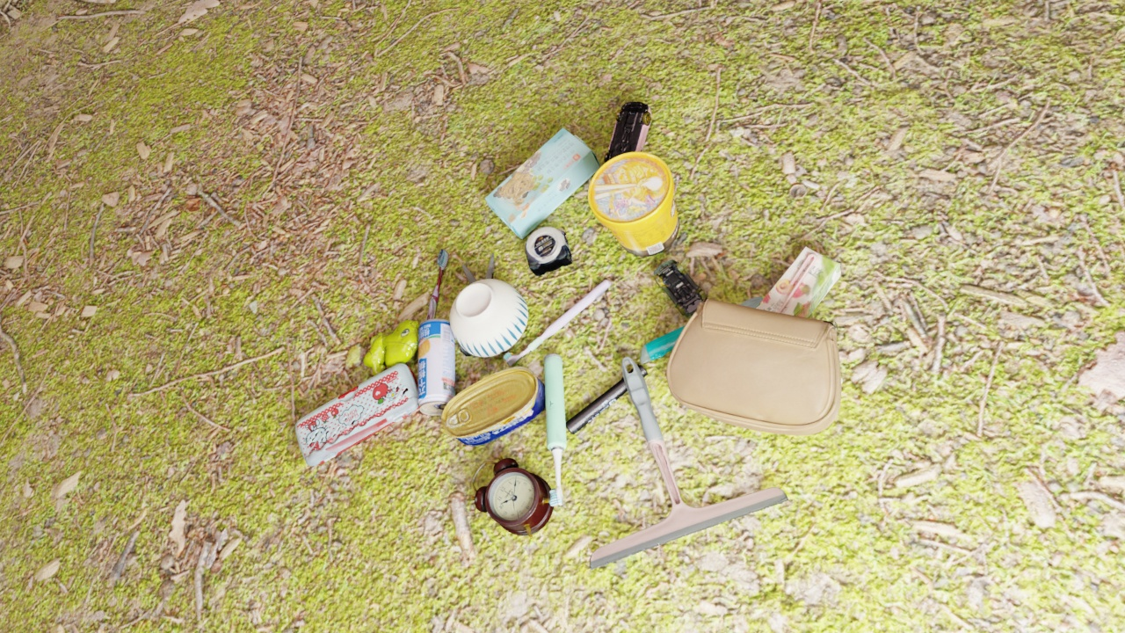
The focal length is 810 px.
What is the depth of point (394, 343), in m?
1.216
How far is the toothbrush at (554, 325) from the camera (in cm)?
116.4
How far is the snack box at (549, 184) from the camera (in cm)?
126.0
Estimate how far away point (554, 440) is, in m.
1.057
